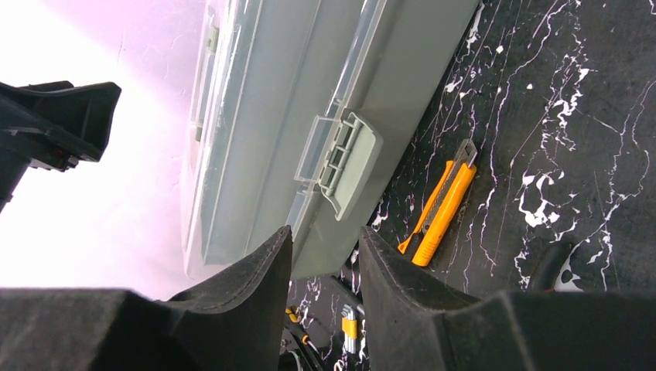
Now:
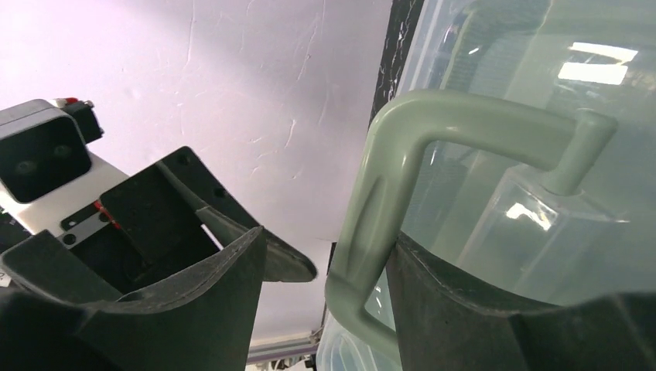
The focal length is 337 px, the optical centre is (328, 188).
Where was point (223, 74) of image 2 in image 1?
[147, 96]
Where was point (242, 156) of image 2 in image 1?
[163, 172]
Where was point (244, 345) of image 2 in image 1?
on the gripper
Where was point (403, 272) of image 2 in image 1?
on the gripper
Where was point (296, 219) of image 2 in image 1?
hidden
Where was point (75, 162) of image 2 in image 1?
moved
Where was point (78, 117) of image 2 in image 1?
moved
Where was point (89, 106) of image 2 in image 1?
moved
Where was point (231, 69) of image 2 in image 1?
[156, 92]
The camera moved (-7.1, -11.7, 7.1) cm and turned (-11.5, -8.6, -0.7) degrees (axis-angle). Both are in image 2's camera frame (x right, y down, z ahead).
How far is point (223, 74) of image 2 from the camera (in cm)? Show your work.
Same point in image 1: (147, 96)
Lens distortion: small
Without the rotation = (147, 96) rotated by (11.5, 8.6, 0.7) degrees = (198, 25)
Parallax in y = 25 - 74 = -49 px
Pixels from centre = 25 - 188 = -163 px
Depth = (focal length * move down - pixels from centre * move ahead) / parallax = (337 * (-11.7) - (-163) * 7.1) / (-49) = (-3942.9 - (-1157.3)) / (-49) = -2785.6 / (-49) = 56.8 cm
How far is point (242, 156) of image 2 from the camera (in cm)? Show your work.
Same point in image 1: (163, 172)
Lens distortion: small
Without the rotation = (163, 172) rotated by (11.5, 8.6, 0.7) degrees = (219, 104)
Parallax in y = 104 - 156 = -52 px
Pixels from centre = 104 - 188 = -84 px
Depth = (focal length * move down - pixels from centre * move ahead) / parallax = (337 * (-11.7) - (-84) * 7.1) / (-52) = (-3942.9 - (-596.4)) / (-52) = -3346.5 / (-52) = 64.4 cm
